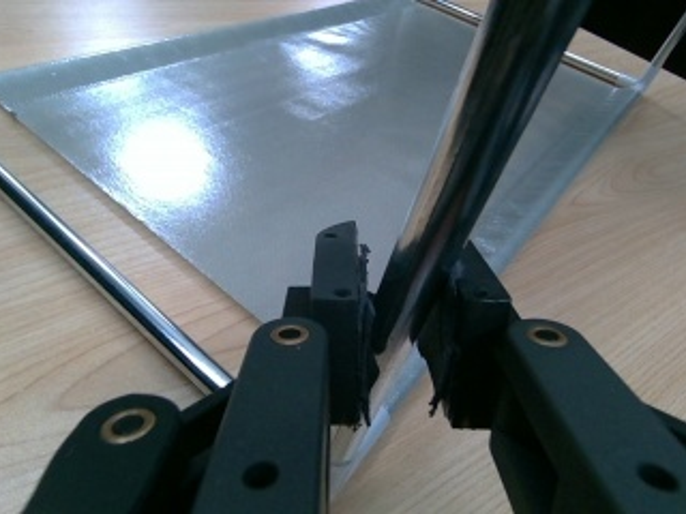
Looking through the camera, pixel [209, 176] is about 235 millimetres away.
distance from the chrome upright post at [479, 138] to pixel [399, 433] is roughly 116 millimetres
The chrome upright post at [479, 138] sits 69 millimetres from the camera.
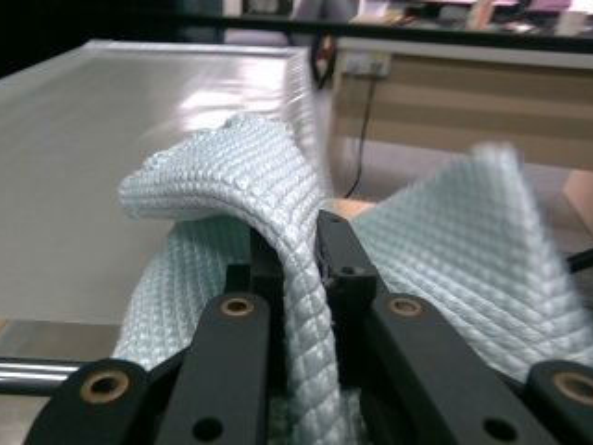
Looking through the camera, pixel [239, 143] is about 119 millimetres away.
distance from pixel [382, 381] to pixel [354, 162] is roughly 1684 millimetres
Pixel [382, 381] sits 69 millimetres from the camera.
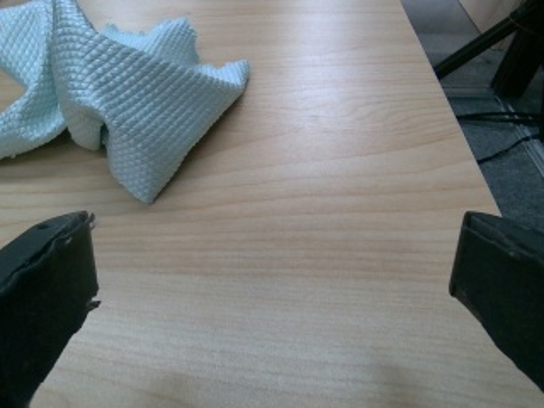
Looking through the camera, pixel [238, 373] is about 115 millimetres away.
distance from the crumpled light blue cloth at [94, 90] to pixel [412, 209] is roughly 138 millimetres
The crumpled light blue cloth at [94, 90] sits 140 millimetres from the camera.
